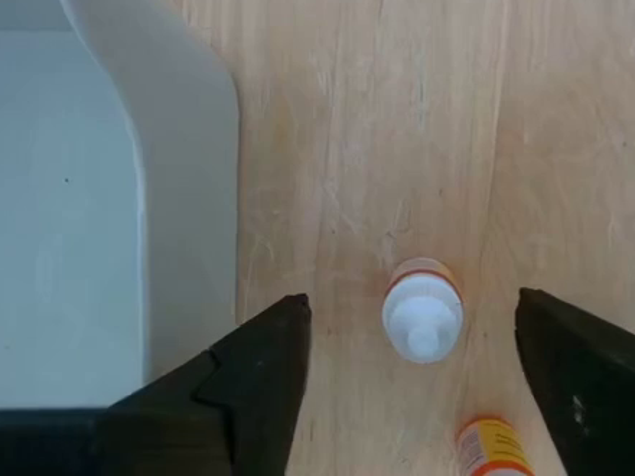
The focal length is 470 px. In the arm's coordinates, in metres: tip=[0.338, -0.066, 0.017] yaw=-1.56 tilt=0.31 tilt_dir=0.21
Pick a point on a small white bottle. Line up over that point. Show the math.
Small white bottle: at (422, 312)
Going straight down, the gripper lands at: (409, 303)
Gap right in the picture ≈ 0.002 m
Gap up in the picture ≈ 0.000 m
Picture right, in the arm's axes = (cos(yaw), sin(yaw)) = (cos(-1.56), sin(-1.56)) = (0.011, -1.000)
Picture up, in the arm's axes = (-sin(yaw), cos(yaw)) = (1.000, 0.011)
Move = gap right × picture right + gap up × picture up = 0.002 × (0.011, -1.000) + 0.000 × (1.000, 0.011) = (0.000, -0.002) m
New position = tip + move = (0.338, -0.066) + (0.000, -0.002) = (0.338, -0.068) m
Length of the move = √(0.000² + (-0.002)²) = 0.002 m
Lined up before moving (within 0.02 m)? 0.002 < 0.02, so yes
